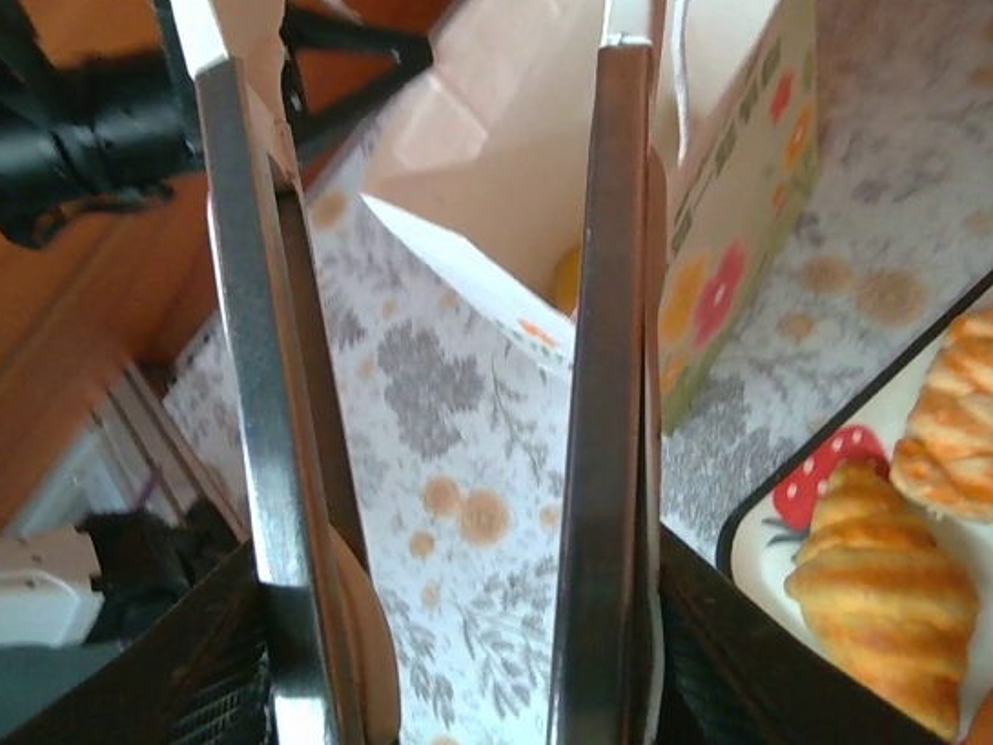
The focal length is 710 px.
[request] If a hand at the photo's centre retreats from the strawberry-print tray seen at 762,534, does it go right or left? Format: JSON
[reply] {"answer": "left"}
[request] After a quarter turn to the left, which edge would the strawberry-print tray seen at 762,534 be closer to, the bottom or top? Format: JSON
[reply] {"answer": "top"}
